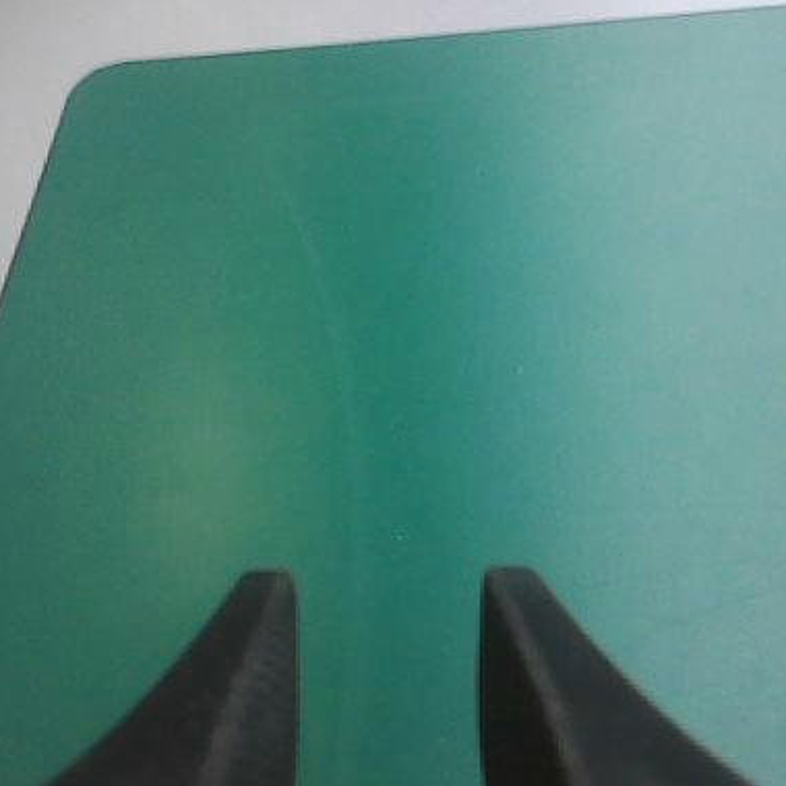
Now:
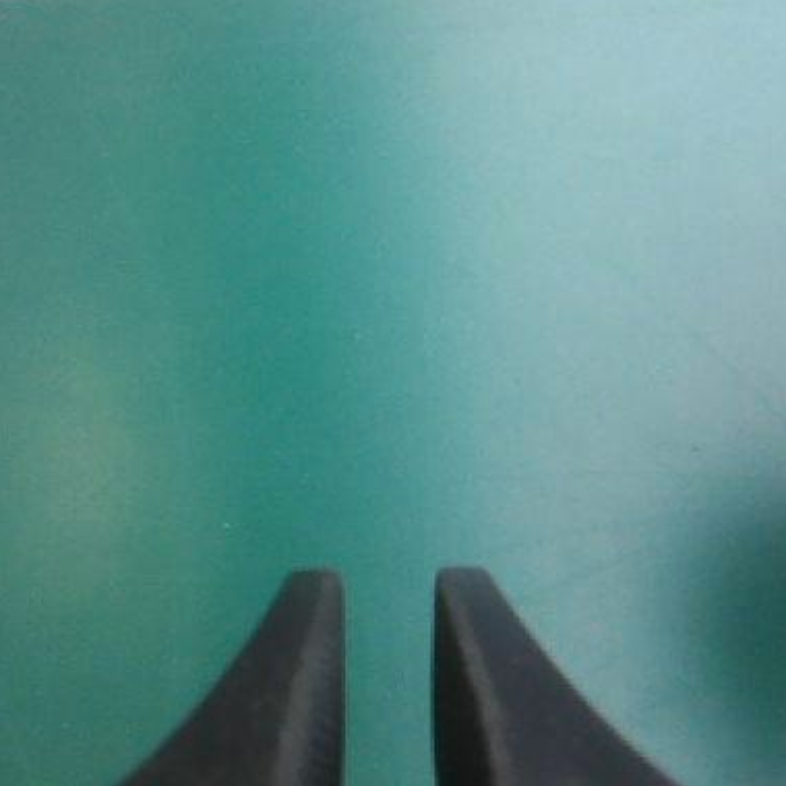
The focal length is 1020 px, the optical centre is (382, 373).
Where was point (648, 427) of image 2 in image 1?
out of view
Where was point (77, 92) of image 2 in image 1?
[262, 140]
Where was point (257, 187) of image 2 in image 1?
[423, 228]
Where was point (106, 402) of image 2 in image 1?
[284, 418]
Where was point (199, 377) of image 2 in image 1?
[368, 399]
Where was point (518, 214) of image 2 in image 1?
[671, 258]
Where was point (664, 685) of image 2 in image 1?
out of view
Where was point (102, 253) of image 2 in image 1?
[282, 285]
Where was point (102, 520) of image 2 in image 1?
[280, 524]
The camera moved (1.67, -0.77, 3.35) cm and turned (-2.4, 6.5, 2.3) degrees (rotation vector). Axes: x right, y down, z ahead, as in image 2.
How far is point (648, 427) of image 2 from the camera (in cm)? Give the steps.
Same point in image 1: out of view, so can't triangulate
Depth ≈ 38.1 cm
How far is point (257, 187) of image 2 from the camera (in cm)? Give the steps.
Same point in image 1: (423, 228)
Lens distortion: small
Corrected for the turn = (423, 228) rotated by (2.4, -6.5, -2.3) degrees = (300, 185)
Shift in x = 300 - 257 = 43 px
Pixels from centre = 300 - 382 = -82 px
Depth = (focal length * move right - pixels from centre * move ahead) / shift = (1020 * 1.67 - (-82) * 3.35) / 43 = (1703.4 - (-274.7)) / 43 = 1978.1 / 43 = 46.0 cm
